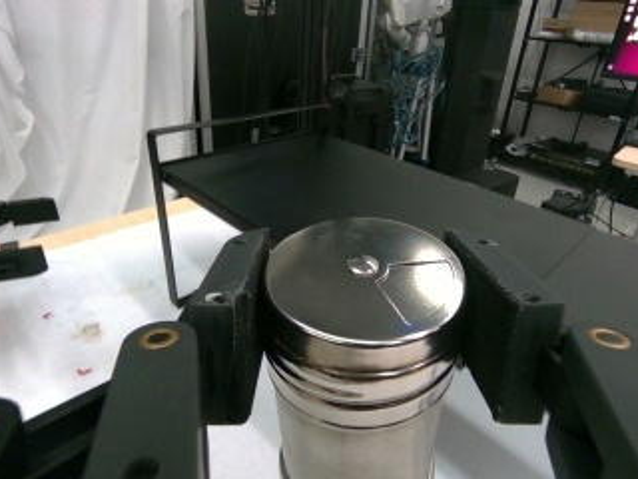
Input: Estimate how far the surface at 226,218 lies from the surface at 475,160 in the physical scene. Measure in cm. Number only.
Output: 236.2
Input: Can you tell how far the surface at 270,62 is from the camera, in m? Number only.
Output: 2.027
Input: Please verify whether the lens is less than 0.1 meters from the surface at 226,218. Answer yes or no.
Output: No.
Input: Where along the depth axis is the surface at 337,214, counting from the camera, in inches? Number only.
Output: 12.7
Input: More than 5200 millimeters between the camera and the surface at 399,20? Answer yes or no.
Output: No.
